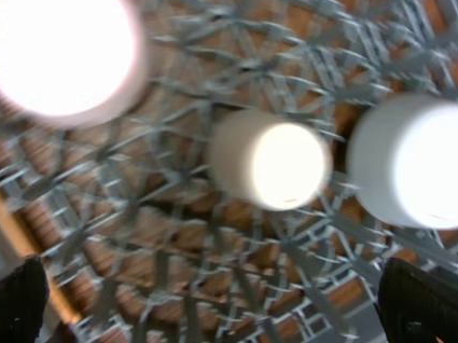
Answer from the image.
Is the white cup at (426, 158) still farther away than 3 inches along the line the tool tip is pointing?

yes

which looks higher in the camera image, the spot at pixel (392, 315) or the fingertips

the fingertips

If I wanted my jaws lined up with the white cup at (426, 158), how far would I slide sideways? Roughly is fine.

right 6 inches

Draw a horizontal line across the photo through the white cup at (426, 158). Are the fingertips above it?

no

